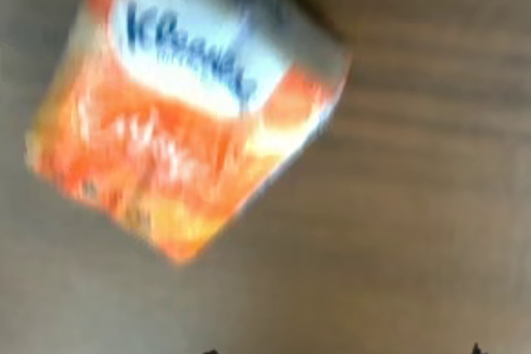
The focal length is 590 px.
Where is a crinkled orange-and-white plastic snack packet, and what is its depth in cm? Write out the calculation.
Pixel: (194, 93)
Endpoints: (77, 20), (278, 169)
Size in pixels = √((278 - 77)² + (169 - 20)²) = 250 px
Actual size ≈ 5.1 cm
Distance from the camera = focal length · actual size / size in pixels = 590 · 5.1 / 250 = 12.0 cm
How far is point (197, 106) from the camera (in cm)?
11.9
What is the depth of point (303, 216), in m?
0.177
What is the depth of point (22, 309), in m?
0.247
